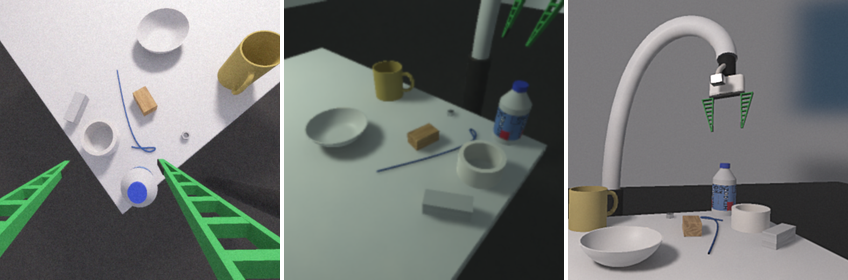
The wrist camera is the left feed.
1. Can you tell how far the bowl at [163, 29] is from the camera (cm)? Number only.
40.7
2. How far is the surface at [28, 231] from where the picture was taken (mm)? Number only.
929
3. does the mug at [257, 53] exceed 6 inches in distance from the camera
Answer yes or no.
Yes.
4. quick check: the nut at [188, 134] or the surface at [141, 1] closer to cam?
nut at [188, 134]
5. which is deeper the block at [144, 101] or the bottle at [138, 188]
block
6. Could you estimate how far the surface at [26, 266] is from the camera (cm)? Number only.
89.5
